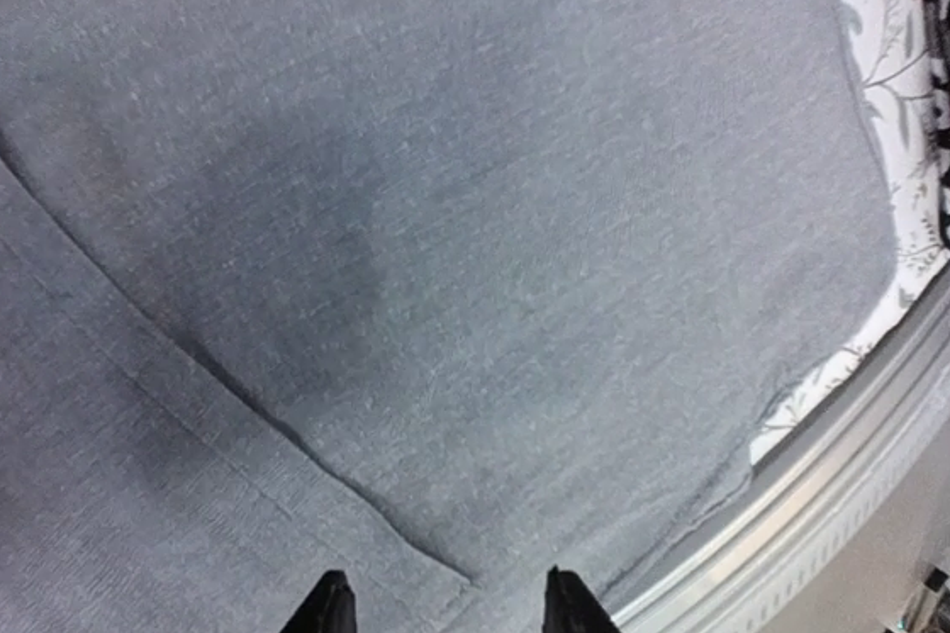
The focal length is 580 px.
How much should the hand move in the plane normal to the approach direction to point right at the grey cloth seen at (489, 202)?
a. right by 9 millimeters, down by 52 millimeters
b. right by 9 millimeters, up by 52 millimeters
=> b.
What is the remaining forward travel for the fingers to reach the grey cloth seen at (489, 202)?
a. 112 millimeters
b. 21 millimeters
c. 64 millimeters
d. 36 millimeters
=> c.
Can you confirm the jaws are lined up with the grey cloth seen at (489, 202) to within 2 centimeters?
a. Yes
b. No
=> b.
